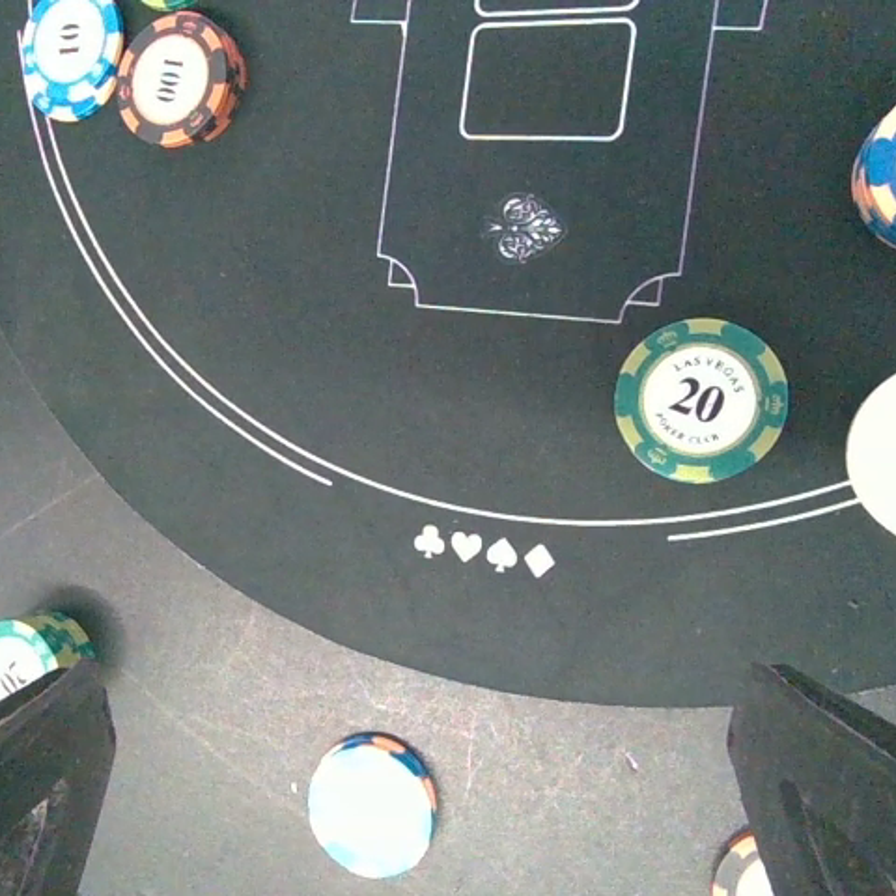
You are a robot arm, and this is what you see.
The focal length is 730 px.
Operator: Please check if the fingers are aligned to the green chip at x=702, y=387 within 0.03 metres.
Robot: No.
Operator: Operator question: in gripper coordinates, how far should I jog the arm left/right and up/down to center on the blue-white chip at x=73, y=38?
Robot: 12 centimetres to the left, 9 centimetres up.
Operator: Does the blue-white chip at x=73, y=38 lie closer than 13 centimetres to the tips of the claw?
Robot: No.
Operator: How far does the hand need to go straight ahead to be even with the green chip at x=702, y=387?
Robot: 10 centimetres.
